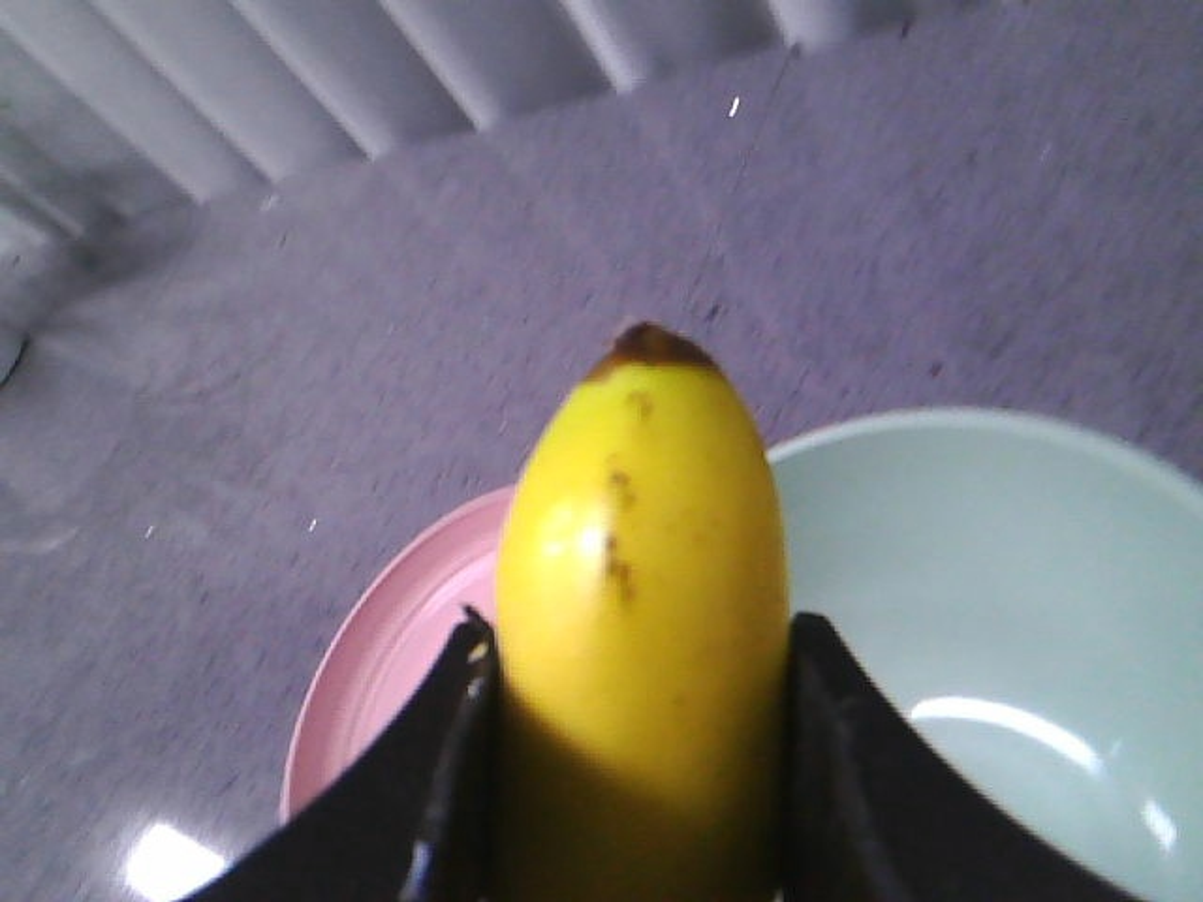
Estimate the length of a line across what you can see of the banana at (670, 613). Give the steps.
True span ≈ 3.2 cm
Endpoints: (498, 611), (786, 615)
Apparent span = sqrt((786 - 498)^2 + (615 - 611)^2) = 288 px
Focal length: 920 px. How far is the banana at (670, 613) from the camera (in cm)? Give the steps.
Depth = focal length * true span / apparent span = 920 * 3.2 / 288 = 10.2 cm
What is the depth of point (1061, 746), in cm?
27.1
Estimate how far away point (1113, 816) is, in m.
0.255
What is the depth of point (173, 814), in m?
0.484
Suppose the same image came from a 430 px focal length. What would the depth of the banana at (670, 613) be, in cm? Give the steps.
Depth = focal length * true span / apparent span = 430 * 3.2 / 288 = 4.8 cm
